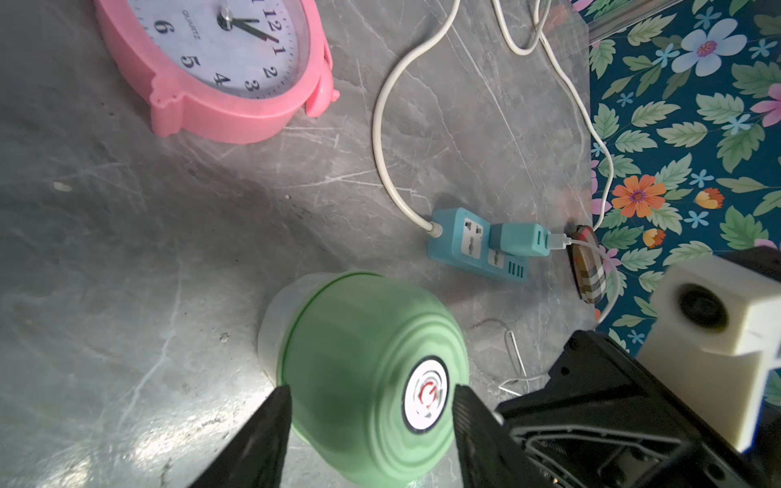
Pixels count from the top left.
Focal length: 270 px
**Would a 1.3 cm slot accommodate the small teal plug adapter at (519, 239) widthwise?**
No

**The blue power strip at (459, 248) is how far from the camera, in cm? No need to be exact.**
Approx. 27 cm

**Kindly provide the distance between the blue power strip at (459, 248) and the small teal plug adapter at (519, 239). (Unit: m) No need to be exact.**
Approx. 0.06 m

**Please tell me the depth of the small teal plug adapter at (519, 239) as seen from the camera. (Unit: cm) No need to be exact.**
Approx. 27 cm

